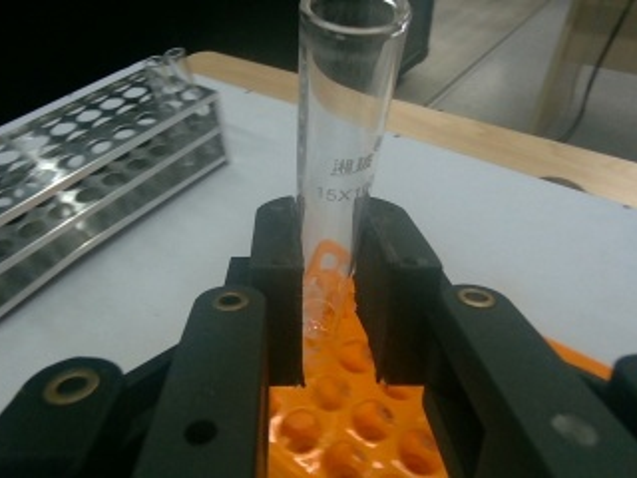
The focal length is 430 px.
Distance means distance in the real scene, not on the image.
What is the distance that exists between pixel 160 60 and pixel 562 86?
57.45 inches

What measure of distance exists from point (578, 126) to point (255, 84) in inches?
59.97

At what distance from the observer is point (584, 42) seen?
4.253 feet

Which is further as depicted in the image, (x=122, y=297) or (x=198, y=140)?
(x=198, y=140)

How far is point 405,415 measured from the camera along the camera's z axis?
0.19 m

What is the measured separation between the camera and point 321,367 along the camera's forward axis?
0.21 meters

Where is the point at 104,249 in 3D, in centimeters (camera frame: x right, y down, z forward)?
(-16.9, 0.9, 33.3)

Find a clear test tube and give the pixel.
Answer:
(343, 150)

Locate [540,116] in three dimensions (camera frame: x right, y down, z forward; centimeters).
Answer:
(76.7, -42.4, 153.4)

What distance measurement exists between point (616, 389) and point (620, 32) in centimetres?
152.1

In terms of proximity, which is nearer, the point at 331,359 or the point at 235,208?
the point at 331,359

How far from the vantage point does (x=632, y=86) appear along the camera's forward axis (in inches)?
74.33

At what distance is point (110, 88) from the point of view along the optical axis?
376mm

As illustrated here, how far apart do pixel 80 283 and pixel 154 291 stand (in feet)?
0.19

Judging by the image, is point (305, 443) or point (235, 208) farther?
point (235, 208)

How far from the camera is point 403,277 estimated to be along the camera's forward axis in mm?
75

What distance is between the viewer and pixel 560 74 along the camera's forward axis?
140.5 cm

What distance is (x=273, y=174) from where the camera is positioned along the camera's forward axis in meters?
0.40
